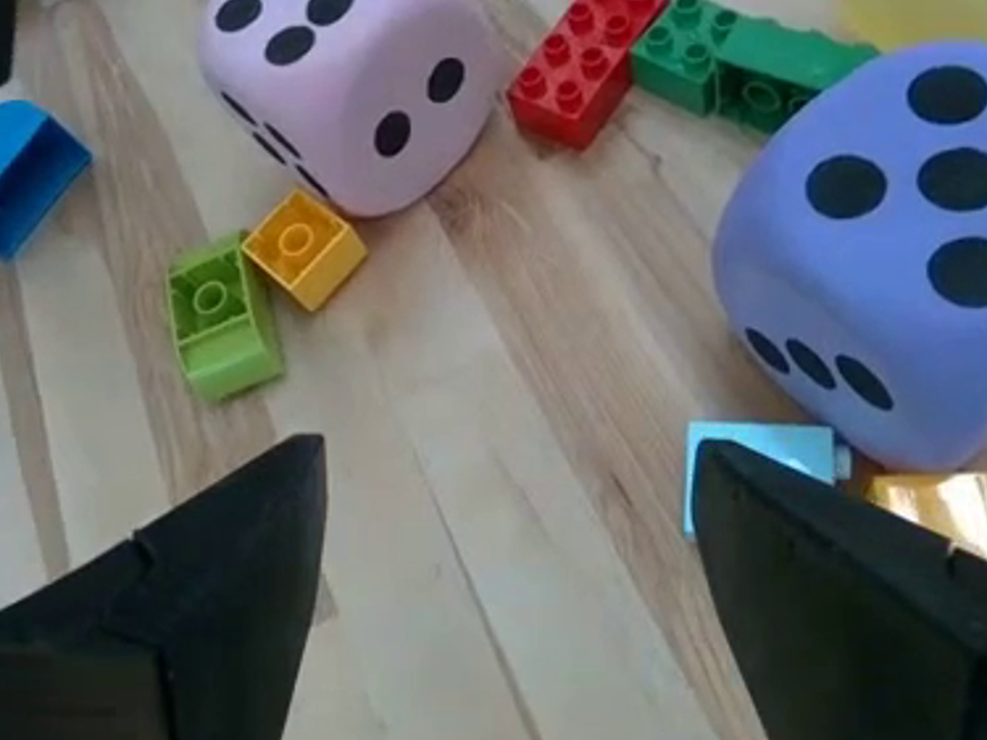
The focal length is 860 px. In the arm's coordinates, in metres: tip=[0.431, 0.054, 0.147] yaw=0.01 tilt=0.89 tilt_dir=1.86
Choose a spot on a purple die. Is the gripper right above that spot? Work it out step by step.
Purple die: at (961, 227)
Going straight down, the gripper lands at: (651, 638)
Offset right in the picture ≈ 0.083 m
Offset up in the picture ≈ 0.070 m
Picture right, in the arm's axes = (cos(yaw), sin(yaw)) = (cos(0.01), sin(0.01)) = (1.000, 0.010)
Picture up, in the arm's axes = (-sin(yaw), cos(yaw)) = (-0.010, 1.000)
Move = offset right × picture right + offset up × picture up = 0.083 × (1.000, 0.010) + 0.070 × (-0.010, 1.000) = (0.082, 0.071) m
Goal = tip + move = (0.431, 0.054) + (0.082, 0.071) = (0.513, 0.125) m
Length of the move = √(0.082² + 0.071²) = 0.108 m
Lined up (within 0.02 m)? 0.108 ≥ 0.02, so no
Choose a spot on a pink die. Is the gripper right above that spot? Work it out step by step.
Pink die: at (346, 46)
Going straight down, the gripper lands at: (651, 638)
Offset right in the picture ≈ -0.065 m
Offset up in the picture ≈ 0.168 m
Picture right, in the arm's axes = (cos(yaw), sin(yaw)) = (cos(0.01), sin(0.01)) = (1.000, 0.010)
Picture up, in the arm's axes = (-sin(yaw), cos(yaw)) = (-0.010, 1.000)
Move = offset right × picture right + offset up × picture up = -0.065 × (1.000, 0.010) + 0.168 × (-0.010, 1.000) = (-0.067, 0.167) m
Goal = tip + move = (0.431, 0.054) + (-0.067, 0.167) = (0.364, 0.221) m
Length of the move = √((-0.067)² + 0.167²) = 0.180 m
Lined up (within 0.02 m)? 0.180 ≥ 0.02, so no
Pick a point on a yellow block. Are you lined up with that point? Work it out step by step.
Yellow block: at (306, 246)
Going straight down, the gripper lands at: (651, 638)
Offset right in the picture ≈ -0.108 m
Offset up in the picture ≈ 0.140 m
Picture right, in the arm's axes = (cos(yaw), sin(yaw)) = (cos(0.01), sin(0.01)) = (1.000, 0.010)
Picture up, in the arm's axes = (-sin(yaw), cos(yaw)) = (-0.010, 1.000)
Move = offset right × picture right + offset up × picture up = -0.108 × (1.000, 0.010) + 0.140 × (-0.010, 1.000) = (-0.109, 0.139) m
Goal = tip + move = (0.431, 0.054) + (-0.109, 0.139) = (0.322, 0.193) m
Length of the move = √((-0.109)² + 0.139²) = 0.177 m
Lined up (within 0.02 m)? 0.177 ≥ 0.02, so no
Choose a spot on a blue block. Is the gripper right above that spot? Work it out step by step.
Blue block: at (14, 159)
Going straight down, the gripper lands at: (651, 638)
Offset right in the picture ≈ -0.243 m
Offset up in the picture ≈ 0.201 m
Picture right, in the arm's axes = (cos(yaw), sin(yaw)) = (cos(0.01), sin(0.01)) = (1.000, 0.010)
Picture up, in the arm's axes = (-sin(yaw), cos(yaw)) = (-0.010, 1.000)
Move = offset right × picture right + offset up × picture up = -0.243 × (1.000, 0.010) + 0.201 × (-0.010, 1.000) = (-0.245, 0.199) m
Goal = tip + move = (0.431, 0.054) + (-0.245, 0.199) = (0.186, 0.253) m
Length of the move = √((-0.245)² + 0.199²) = 0.316 m
Lined up (within 0.02 m)? 0.316 ≥ 0.02, so no
